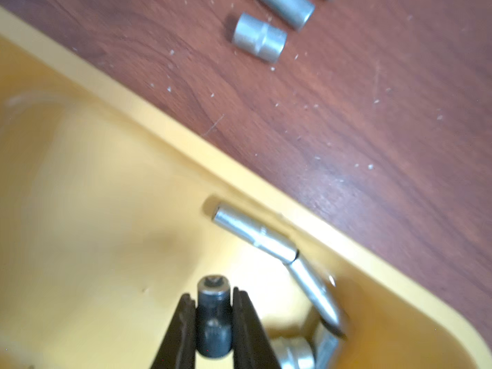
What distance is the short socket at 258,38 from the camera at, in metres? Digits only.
0.109

